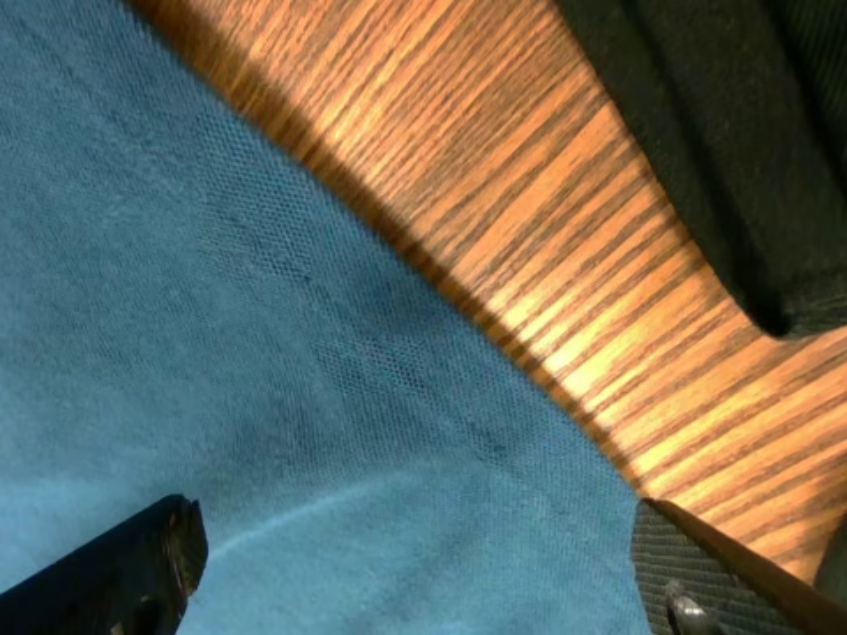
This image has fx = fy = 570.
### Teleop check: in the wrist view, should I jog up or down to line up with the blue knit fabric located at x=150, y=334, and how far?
Just 1.3 cm up.

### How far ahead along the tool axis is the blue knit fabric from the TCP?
4.5 cm or so.

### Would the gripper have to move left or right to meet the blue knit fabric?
Going by the photo, left.

